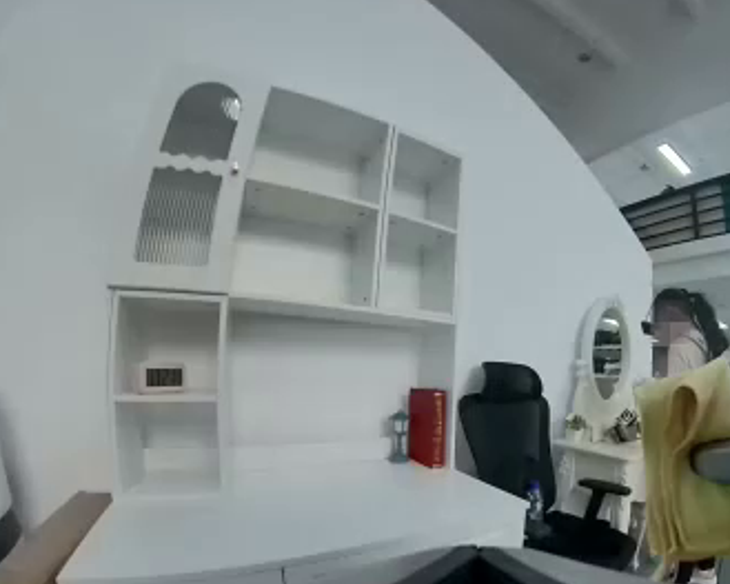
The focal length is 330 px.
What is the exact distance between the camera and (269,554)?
512 millimetres

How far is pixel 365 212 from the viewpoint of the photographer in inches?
43.46

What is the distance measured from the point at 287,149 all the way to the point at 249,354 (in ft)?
2.358

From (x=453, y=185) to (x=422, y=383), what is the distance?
29.91 inches

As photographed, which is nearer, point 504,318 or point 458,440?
point 458,440

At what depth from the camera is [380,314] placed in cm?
104.4

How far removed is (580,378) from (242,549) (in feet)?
5.553

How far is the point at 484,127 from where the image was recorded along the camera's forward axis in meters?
1.611

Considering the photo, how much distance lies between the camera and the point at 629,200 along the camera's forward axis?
3.487m

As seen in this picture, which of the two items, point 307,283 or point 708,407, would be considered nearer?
point 708,407

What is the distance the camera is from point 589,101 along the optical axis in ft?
10.257

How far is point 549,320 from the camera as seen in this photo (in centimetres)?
153.7

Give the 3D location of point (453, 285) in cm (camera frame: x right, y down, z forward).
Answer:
(29.7, -2.9, 113.2)

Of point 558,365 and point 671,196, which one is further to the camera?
point 671,196

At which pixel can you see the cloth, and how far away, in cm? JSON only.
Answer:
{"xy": [693, 465], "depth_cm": 12.9}

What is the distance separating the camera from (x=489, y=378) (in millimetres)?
1261

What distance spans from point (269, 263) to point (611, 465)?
1589mm

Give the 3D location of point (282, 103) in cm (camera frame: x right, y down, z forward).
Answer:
(-27.8, -59.8, 108.8)
